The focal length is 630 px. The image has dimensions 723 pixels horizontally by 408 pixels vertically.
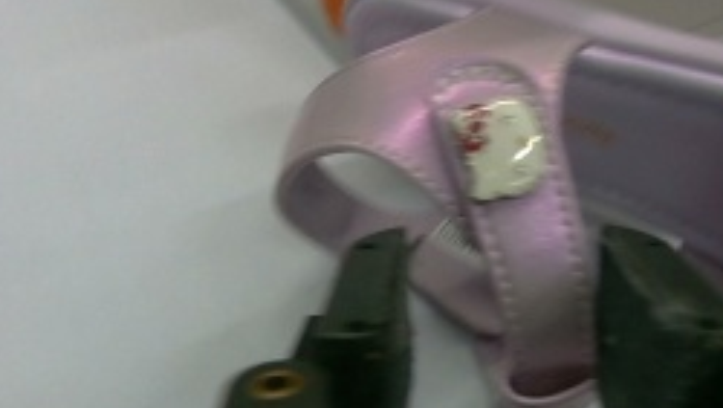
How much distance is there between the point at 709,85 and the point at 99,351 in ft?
0.446

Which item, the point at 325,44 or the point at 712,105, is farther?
the point at 325,44

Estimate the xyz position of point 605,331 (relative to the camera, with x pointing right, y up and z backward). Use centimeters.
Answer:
(3.6, -1.9, -8.7)

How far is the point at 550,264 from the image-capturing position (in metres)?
0.087

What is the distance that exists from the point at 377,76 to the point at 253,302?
0.076 metres

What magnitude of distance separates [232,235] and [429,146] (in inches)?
3.55

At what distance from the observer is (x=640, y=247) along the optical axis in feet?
0.283

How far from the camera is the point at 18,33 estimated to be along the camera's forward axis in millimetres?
233

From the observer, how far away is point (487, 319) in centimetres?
14.3

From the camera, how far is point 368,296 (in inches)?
3.24

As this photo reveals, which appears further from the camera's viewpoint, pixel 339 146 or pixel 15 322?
pixel 15 322

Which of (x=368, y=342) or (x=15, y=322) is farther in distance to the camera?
(x=15, y=322)

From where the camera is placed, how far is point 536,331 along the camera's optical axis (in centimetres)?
9.0

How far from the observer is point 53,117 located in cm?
20.3

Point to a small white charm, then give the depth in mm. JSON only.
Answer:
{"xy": [498, 149], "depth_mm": 87}

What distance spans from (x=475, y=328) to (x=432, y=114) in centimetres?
6.9

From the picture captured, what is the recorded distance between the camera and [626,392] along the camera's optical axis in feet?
0.259

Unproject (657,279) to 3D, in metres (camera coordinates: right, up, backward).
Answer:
(0.039, -0.010, -0.077)
